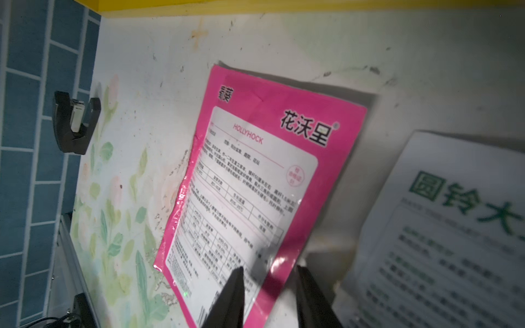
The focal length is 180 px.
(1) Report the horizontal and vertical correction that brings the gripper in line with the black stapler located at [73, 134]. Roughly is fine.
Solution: left 303 mm and up 5 mm
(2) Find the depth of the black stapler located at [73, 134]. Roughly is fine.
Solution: approximately 289 mm
